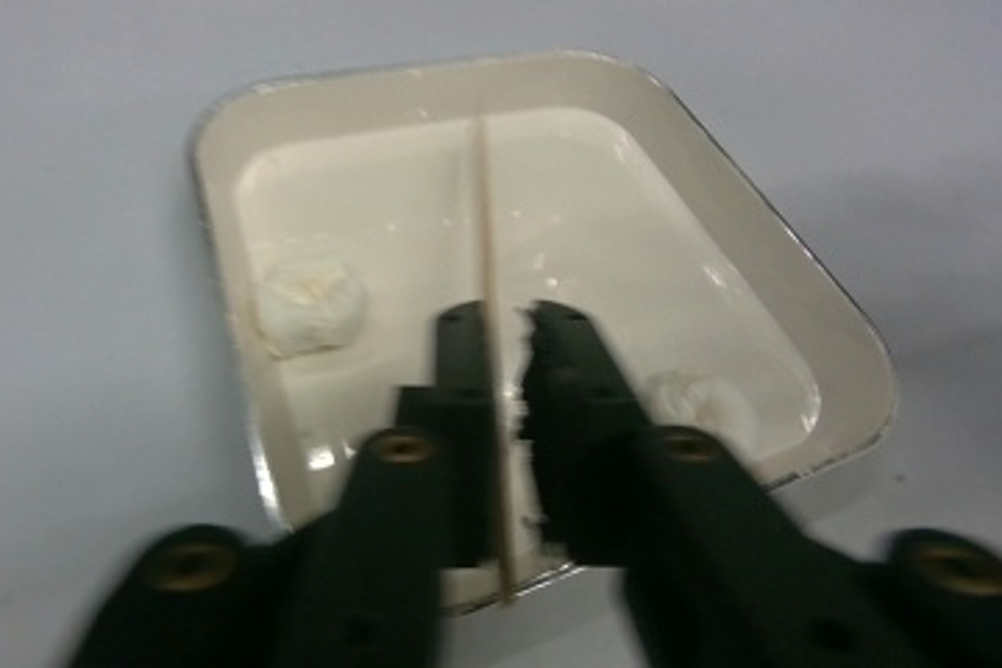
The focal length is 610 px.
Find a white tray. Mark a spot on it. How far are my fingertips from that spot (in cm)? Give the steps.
Where the fingertips would meet: at (502, 374), depth: about 11.4 cm
White tray: at (641, 235), depth: about 18.5 cm
Forward = object depth - fingertip depth = 18.5 - 11.4 = 7.1 cm
Right of the fingertips: about 4.9 cm
Down from the fingertips: about -3.8 cm
Distance = sqrt(forward^2 + right^2 + down^2) = sqrt(7.1^2 + 4.9^2 + (-3.8)^2) = 9.4 cm
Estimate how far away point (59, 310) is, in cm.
14.7
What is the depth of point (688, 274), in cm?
17.8
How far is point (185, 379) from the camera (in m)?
0.14
